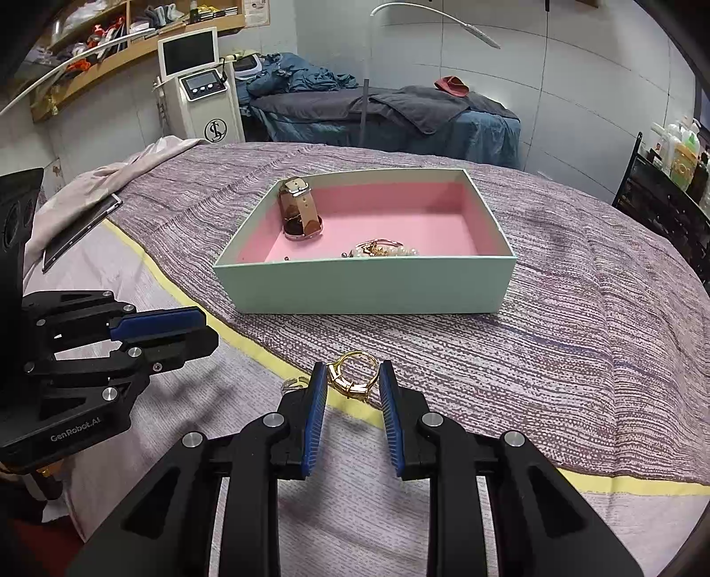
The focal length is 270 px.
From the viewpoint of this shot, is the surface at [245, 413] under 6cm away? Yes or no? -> no
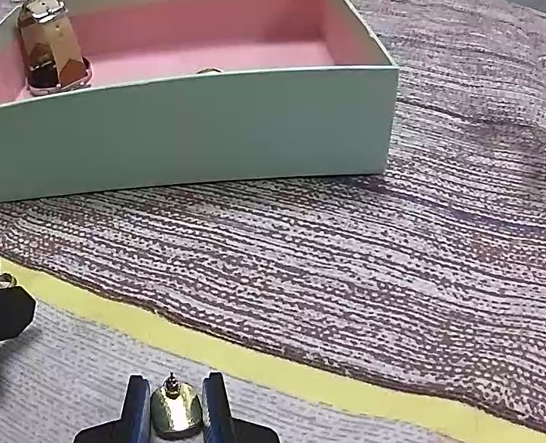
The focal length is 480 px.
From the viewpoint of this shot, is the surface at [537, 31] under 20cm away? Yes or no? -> no
